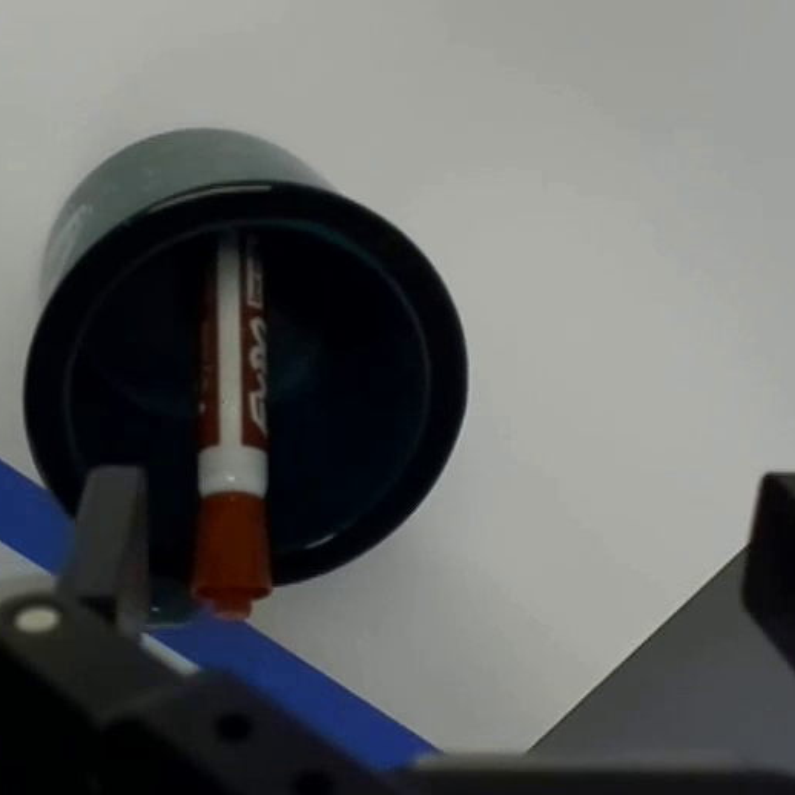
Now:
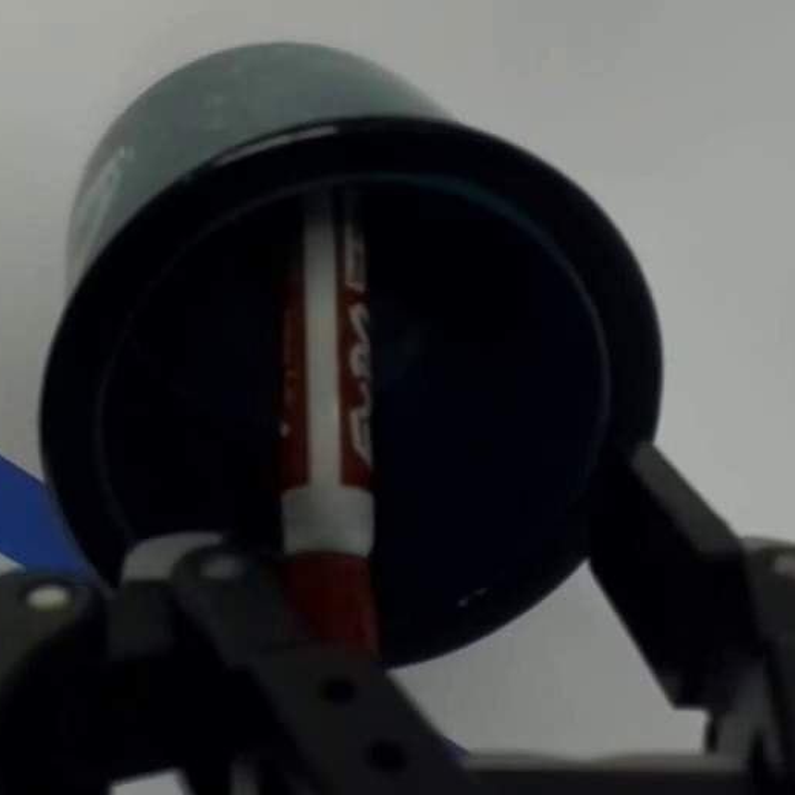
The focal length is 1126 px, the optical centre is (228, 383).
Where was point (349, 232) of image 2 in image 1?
[250, 265]
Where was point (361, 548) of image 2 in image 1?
[258, 490]
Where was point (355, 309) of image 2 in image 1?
[254, 321]
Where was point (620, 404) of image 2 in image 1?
[439, 381]
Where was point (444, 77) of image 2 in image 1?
[330, 151]
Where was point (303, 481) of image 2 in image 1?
[215, 442]
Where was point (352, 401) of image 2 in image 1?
[251, 386]
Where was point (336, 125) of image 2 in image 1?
[232, 185]
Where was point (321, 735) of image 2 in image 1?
on the gripper
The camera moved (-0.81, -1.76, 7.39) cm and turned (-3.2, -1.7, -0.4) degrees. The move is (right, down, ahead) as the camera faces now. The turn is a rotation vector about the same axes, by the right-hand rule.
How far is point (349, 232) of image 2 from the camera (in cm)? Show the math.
Match in image 1: (250, 265)
Lens distortion: small
Without the rotation = (250, 265) rotated by (3.2, 1.7, 0.4) degrees = (285, 201)
Disparity in x = 285 - 349 = -64 px
Pixels from centre = 285 - 228 = 57 px
Depth = (focal length · move right - pixels from centre · move ahead) / disparity = (1126 · (-0.81) - 57 · 7.39) / (-64) = (-912.06 - 421.23) / (-64) = -1333.29 / (-64) = 20.8 cm
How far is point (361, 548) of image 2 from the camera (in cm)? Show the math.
Match in image 1: (258, 490)
Lens distortion: small
Without the rotation = (258, 490) rotated by (3.2, 1.7, 0.4) degrees = (291, 427)
Disparity in y = 427 - 548 = -121 px
Pixels from centre = 427 - 383 = 44 px
Depth = (focal length · move down - pixels from centre · move ahead) / disparity = (1126 · (-1.76) - 44 · 7.39) / (-121) = (-1981.76 - 325.16) / (-121) = -2306.92 / (-121) = 19.1 cm
